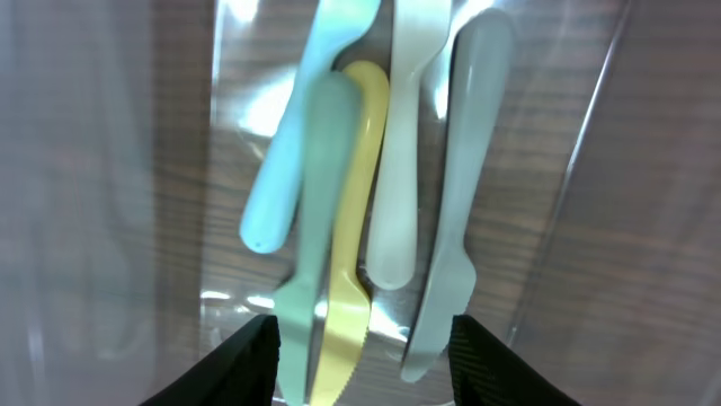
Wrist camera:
how far away is the surface at (640, 221) from the camera in this shot
Reply in plain English.
Somewhere near 16.3 cm.
how far away is the surface at (54, 382) from the camera in this shot
Reply in plain English.
The camera is 21.6 cm from the surface at (54, 382).
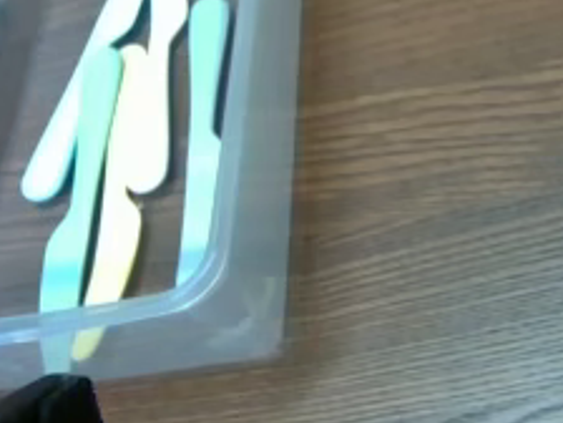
how far away is the surface at (333, 348) from the camera in this shot
Reply in plain English.
Somewhere near 36.5 cm.
how far away is the surface at (267, 124) from the camera in this shot
Reply in plain English.
The camera is 36.4 cm from the surface at (267, 124).
